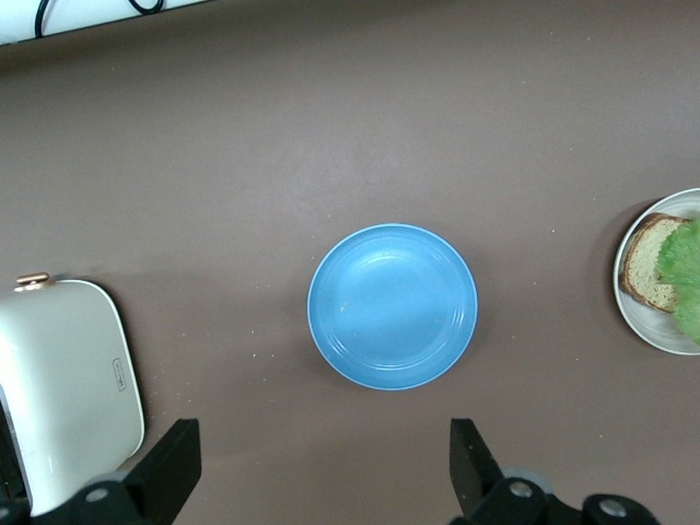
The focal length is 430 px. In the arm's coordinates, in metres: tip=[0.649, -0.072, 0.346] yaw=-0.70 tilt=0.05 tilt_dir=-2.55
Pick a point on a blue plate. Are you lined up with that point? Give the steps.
Blue plate: at (392, 311)
Going straight down, the gripper lands at: (349, 279)
Error right in the picture ≈ 0.051 m
Error up in the picture ≈ -0.040 m
Picture right, in the arm's axes = (cos(yaw), sin(yaw)) = (cos(-0.70), sin(-0.70)) = (0.765, -0.644)
Picture up, in the arm's axes = (-sin(yaw), cos(yaw)) = (0.644, 0.765)
Move = error right × picture right + error up × picture up = 0.051 × (0.765, -0.644) + (-0.040) × (0.644, 0.765) = (0.013, -0.063) m
New position = tip + move = (0.649, -0.072) + (0.013, -0.063) = (0.662, -0.135) m
Length of the move = √(0.013² + (-0.063)²) = 0.064 m
Lined up (within 0.02 m)? 0.064 ≥ 0.02, so no
